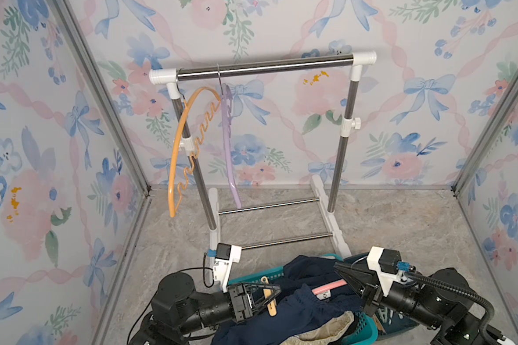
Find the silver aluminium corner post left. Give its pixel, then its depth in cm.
(109, 102), 97.8 cm
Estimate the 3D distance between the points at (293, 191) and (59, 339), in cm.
82.6
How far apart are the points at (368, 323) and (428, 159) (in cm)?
68.2
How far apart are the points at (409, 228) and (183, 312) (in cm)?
84.7
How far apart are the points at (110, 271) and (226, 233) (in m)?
0.383
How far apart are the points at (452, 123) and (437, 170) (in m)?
0.202
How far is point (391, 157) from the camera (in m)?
1.176
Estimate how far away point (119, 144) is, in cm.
107.5
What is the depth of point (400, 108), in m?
1.028
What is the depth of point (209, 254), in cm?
62.1
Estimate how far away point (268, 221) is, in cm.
114.0
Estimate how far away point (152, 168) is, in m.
1.201
